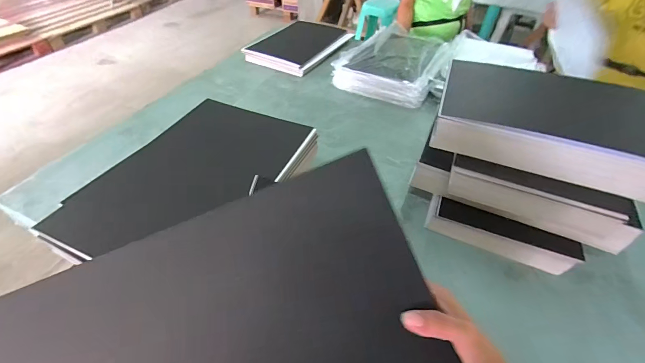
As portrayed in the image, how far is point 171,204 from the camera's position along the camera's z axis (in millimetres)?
600

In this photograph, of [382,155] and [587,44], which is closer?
[382,155]

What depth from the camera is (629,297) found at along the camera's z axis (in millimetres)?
586

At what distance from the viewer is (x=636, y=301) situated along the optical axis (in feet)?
1.954

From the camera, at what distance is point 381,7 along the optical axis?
2.415 m

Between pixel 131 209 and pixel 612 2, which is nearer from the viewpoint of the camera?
pixel 131 209

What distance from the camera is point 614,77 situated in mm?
1080

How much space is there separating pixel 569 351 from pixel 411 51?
0.935m

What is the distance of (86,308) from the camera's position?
245 mm

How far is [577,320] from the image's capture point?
528 mm

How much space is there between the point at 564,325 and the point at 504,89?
2.363 ft

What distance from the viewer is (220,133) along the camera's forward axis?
61.1cm

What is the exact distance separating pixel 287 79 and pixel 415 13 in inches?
27.12

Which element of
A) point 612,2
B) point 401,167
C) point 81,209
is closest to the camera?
point 81,209

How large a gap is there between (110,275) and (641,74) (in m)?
1.484

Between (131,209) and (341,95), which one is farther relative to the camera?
(341,95)

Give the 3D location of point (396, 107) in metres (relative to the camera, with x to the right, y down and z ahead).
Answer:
(0.238, -0.238, 1.005)

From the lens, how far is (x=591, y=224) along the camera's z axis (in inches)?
19.98

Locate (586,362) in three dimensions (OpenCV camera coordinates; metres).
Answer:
(0.407, 0.280, 0.486)

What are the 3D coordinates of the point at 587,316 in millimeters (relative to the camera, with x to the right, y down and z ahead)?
(445, 227, 529)

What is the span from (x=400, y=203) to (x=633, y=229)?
383mm

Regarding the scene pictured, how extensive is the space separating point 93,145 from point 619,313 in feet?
3.837

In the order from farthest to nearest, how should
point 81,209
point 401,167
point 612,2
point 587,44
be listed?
point 587,44, point 612,2, point 401,167, point 81,209
